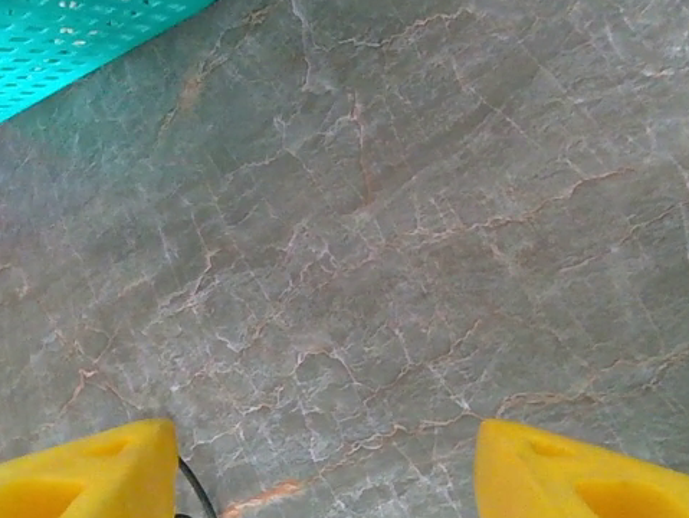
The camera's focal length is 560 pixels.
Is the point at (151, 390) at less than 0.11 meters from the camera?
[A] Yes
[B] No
B

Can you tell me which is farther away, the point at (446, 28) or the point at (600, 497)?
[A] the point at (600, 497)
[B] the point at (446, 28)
B

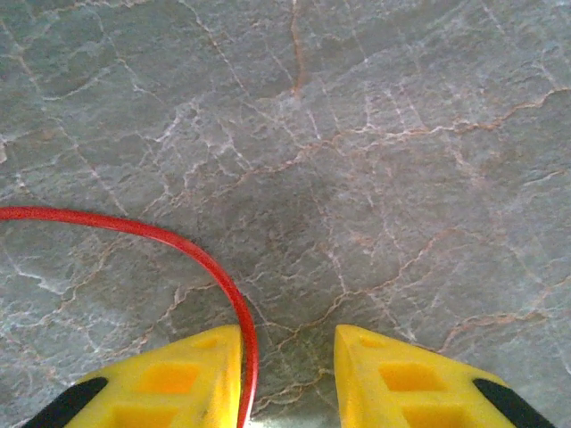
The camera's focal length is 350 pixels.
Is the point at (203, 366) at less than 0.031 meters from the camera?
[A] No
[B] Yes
A

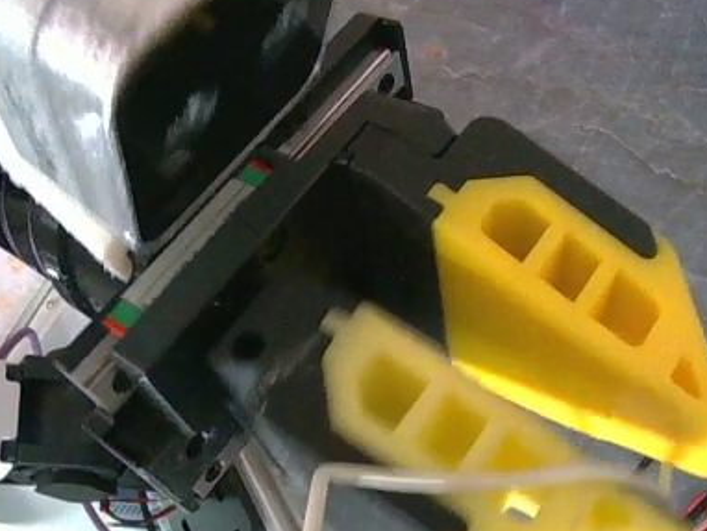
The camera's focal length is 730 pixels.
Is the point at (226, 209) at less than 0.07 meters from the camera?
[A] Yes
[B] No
B

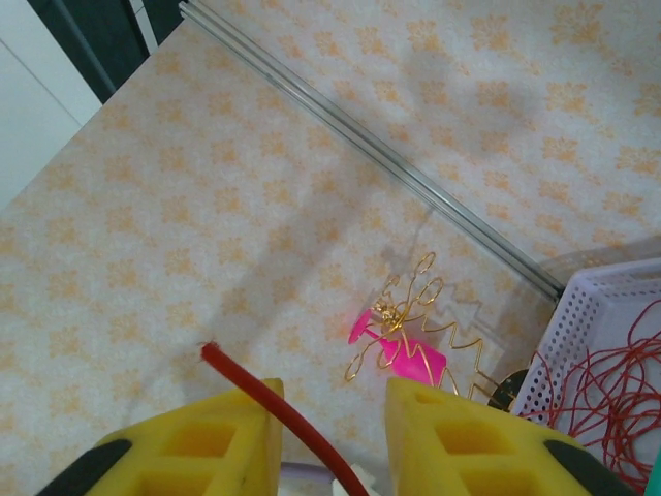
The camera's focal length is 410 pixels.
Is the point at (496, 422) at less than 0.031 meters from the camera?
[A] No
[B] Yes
A

